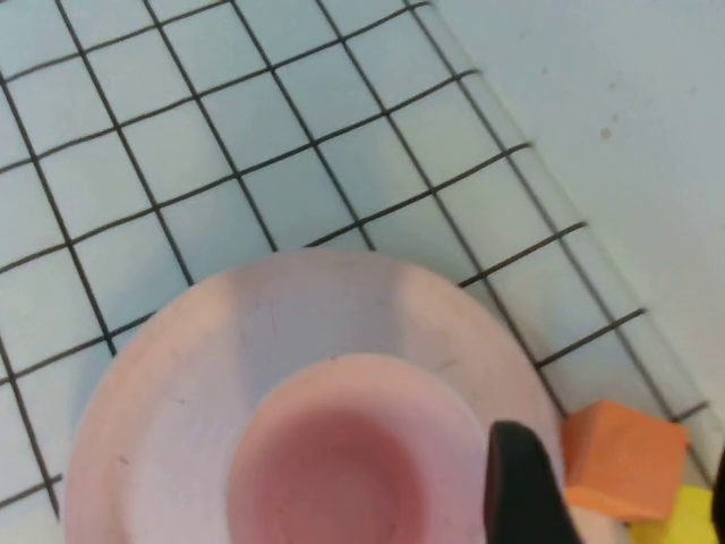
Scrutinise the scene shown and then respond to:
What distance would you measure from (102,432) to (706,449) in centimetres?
25.1

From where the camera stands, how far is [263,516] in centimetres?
27.1

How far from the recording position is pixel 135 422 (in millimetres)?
275

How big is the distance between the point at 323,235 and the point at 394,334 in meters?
0.06

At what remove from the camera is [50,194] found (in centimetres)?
31.8

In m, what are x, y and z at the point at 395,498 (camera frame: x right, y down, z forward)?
(0.017, 0.088, 0.276)

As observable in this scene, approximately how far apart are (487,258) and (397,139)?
7.6 cm

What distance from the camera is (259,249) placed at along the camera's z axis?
1.033ft

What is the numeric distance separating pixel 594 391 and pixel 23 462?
241 millimetres

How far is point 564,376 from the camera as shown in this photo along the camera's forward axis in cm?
30.3

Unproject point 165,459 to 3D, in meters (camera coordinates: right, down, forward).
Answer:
(-0.074, 0.071, 0.273)

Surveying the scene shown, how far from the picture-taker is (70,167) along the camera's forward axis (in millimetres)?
324

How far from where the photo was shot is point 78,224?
0.31m

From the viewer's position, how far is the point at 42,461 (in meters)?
0.28

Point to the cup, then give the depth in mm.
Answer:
(340, 465), 279 mm

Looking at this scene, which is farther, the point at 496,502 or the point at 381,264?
the point at 381,264

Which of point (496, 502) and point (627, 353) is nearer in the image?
point (496, 502)
